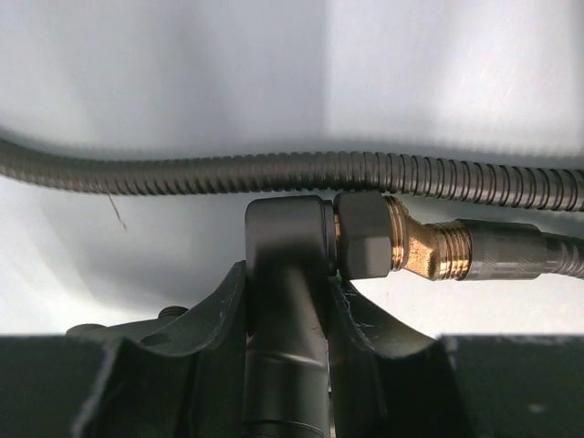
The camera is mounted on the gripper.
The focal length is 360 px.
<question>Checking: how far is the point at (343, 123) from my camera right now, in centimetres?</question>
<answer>11.6</answer>
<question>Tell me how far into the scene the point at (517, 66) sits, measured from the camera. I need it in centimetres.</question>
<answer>9.9</answer>
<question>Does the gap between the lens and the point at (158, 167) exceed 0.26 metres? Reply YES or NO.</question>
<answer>NO</answer>
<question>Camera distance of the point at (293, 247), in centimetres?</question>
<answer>10.7</answer>
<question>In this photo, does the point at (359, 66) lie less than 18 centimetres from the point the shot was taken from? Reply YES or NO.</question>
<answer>YES</answer>
